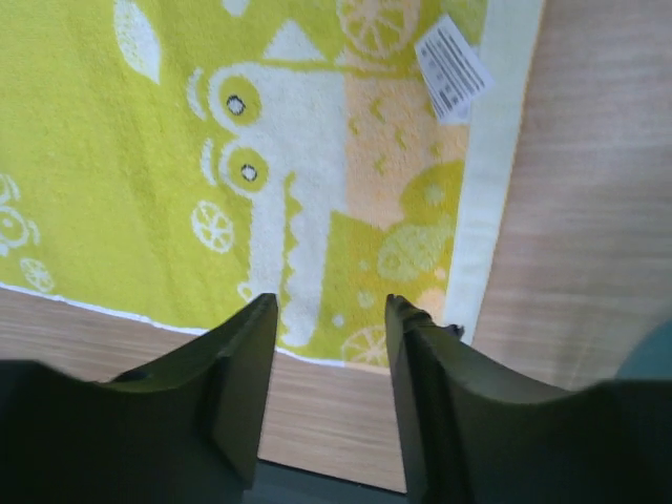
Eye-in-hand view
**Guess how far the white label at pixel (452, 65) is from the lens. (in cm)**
16.6 cm

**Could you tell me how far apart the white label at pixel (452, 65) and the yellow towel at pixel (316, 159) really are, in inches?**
3.0 in

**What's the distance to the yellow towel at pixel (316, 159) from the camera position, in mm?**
207 mm

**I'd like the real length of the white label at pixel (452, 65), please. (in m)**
0.034 m

